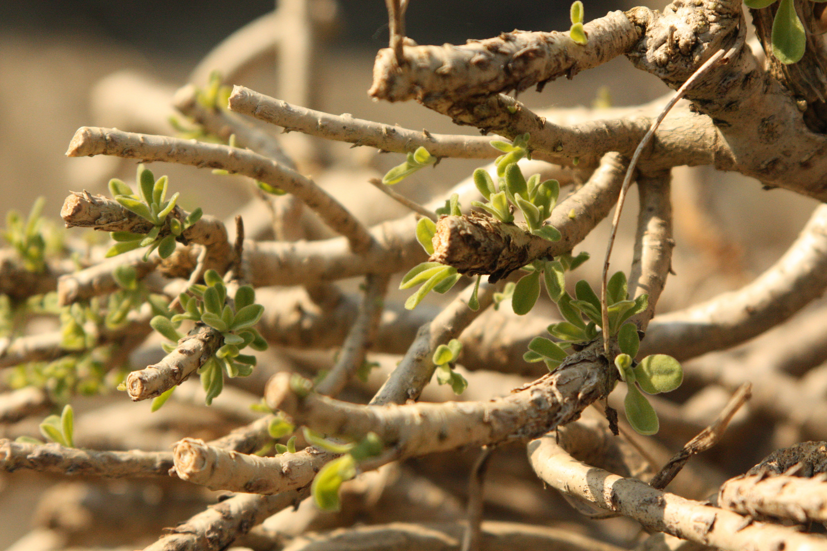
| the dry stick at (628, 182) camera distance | 24.6 centimeters |
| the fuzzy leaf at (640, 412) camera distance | 22.9 centimeters |
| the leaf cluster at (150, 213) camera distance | 26.4 centimeters |
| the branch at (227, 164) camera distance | 29.2 centimeters |
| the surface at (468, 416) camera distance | 19.6 centimeters |
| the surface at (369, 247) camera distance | 37.3 centimeters |
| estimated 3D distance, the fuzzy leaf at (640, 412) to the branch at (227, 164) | 17.1 centimeters |
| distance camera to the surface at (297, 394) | 17.0 centimeters |
